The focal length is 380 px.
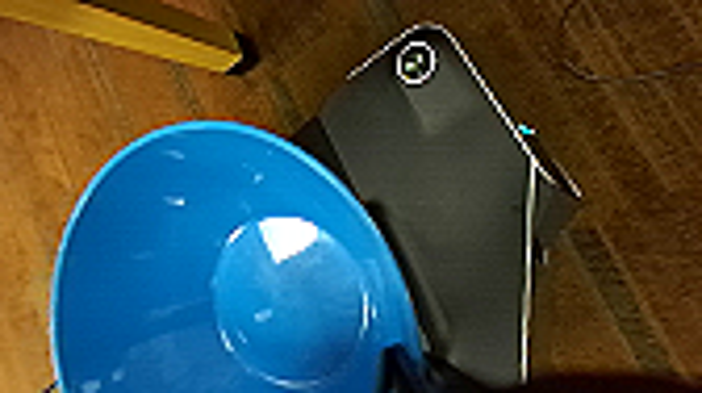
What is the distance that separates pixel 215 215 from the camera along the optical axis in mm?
184

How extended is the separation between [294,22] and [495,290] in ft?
2.506

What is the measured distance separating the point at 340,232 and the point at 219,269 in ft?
0.249

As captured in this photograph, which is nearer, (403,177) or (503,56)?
(403,177)

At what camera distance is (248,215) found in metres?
0.190

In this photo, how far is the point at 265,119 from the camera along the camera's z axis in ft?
3.216

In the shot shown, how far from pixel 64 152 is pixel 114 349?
160.5cm

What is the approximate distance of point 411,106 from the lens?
1.702ft

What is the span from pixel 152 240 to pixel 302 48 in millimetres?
825

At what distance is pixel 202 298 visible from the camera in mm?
191

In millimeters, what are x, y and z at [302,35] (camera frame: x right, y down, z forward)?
(-113, -385, 903)

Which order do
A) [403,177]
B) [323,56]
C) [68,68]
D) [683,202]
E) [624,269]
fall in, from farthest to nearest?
[68,68] > [323,56] > [624,269] > [683,202] > [403,177]

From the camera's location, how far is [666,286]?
0.652 m

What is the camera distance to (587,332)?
28.19 inches

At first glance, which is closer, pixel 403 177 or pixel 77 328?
pixel 77 328

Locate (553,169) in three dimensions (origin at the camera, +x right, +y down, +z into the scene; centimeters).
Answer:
(26.3, -3.5, 48.9)

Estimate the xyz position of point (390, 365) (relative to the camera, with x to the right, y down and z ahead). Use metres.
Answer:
(0.011, 0.047, 0.105)

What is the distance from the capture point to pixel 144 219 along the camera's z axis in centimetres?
16.8

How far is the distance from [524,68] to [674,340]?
54.8 centimetres

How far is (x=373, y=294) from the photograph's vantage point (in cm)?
15.5

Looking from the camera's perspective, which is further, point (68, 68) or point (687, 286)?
point (68, 68)

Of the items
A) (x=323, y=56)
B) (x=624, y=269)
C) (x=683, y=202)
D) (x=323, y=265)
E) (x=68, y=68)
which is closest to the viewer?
(x=323, y=265)
